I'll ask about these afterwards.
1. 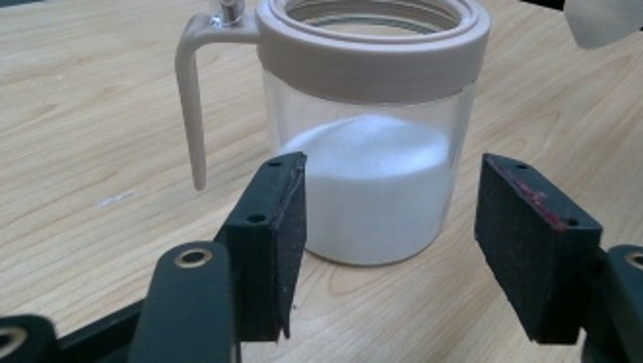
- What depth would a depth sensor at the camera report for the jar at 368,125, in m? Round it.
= 0.13
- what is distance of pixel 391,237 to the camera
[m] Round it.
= 0.16
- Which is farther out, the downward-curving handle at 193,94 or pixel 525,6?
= pixel 525,6
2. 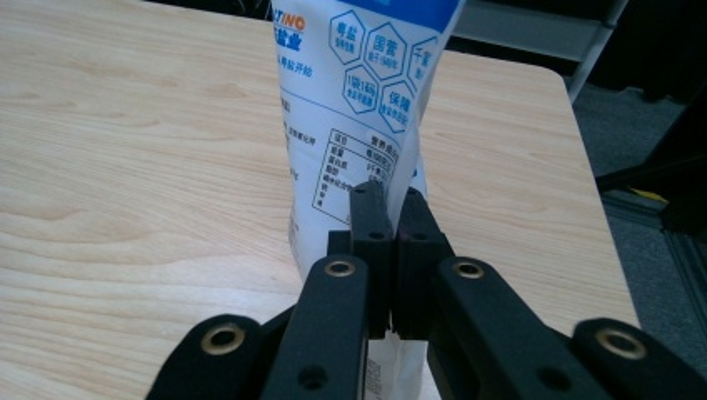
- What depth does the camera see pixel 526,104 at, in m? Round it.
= 0.34
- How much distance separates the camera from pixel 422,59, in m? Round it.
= 0.09
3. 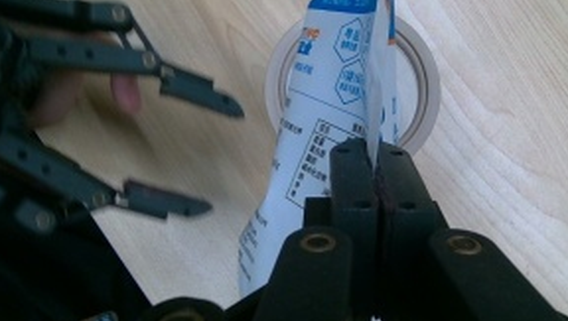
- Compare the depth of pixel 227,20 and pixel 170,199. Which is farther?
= pixel 227,20
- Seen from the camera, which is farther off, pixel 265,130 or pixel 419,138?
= pixel 265,130
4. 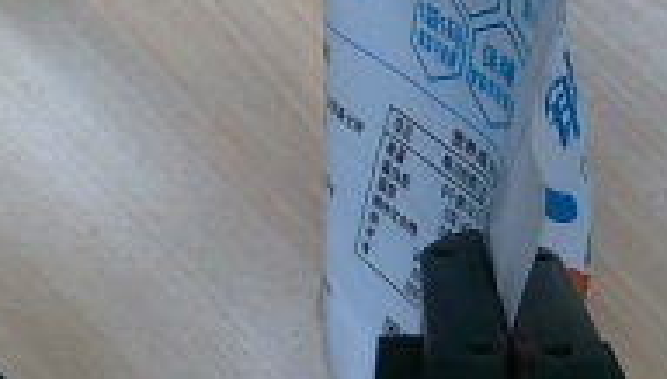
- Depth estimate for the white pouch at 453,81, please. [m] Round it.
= 0.11
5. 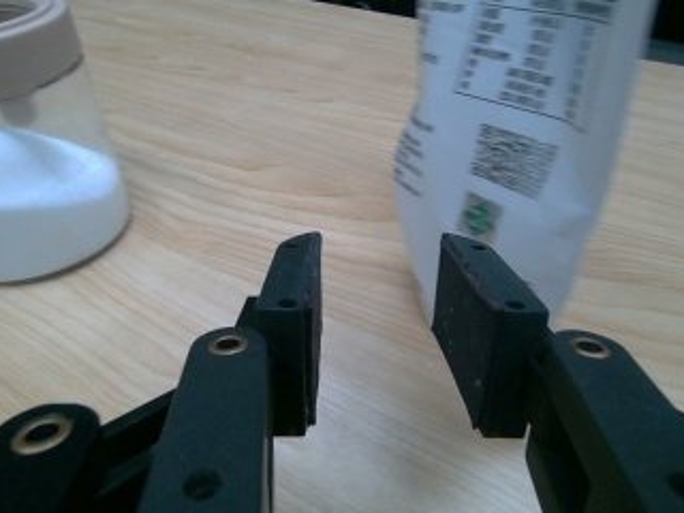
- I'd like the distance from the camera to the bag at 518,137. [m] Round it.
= 0.12
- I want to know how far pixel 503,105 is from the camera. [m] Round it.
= 0.12
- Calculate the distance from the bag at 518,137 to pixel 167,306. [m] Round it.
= 0.14
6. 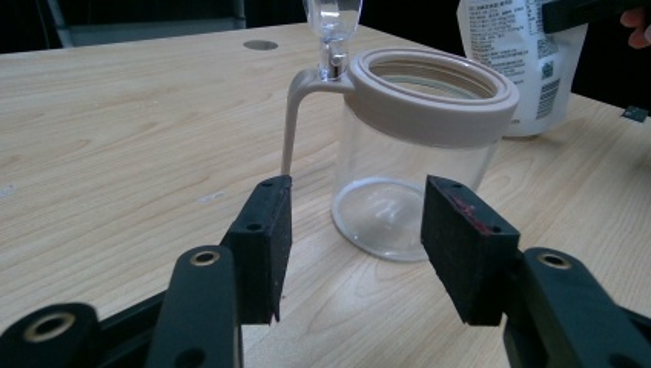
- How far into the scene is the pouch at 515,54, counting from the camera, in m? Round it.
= 0.27
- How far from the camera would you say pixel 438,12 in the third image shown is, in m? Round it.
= 0.28
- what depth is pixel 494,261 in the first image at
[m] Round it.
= 0.09
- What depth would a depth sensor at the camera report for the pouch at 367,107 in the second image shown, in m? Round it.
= 0.11
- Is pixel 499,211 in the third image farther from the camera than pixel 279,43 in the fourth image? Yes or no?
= yes
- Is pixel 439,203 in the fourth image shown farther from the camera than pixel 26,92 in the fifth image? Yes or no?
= no
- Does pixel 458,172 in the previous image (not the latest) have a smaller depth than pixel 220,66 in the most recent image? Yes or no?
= yes
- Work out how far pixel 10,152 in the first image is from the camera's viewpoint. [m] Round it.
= 0.24
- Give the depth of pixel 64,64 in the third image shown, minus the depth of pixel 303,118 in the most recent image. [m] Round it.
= -0.13
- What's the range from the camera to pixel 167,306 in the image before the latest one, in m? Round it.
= 0.18
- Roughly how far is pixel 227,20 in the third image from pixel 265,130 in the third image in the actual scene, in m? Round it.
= 0.08
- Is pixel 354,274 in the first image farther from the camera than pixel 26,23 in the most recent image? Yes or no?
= no
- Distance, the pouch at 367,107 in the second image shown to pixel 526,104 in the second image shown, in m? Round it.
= 0.28
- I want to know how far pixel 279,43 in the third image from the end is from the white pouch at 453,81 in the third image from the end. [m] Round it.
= 0.13
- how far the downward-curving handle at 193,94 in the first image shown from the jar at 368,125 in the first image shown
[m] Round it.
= 0.06
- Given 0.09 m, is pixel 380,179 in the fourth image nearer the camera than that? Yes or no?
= no
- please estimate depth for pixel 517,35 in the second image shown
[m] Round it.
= 1.39
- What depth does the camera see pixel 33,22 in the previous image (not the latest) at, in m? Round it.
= 0.15
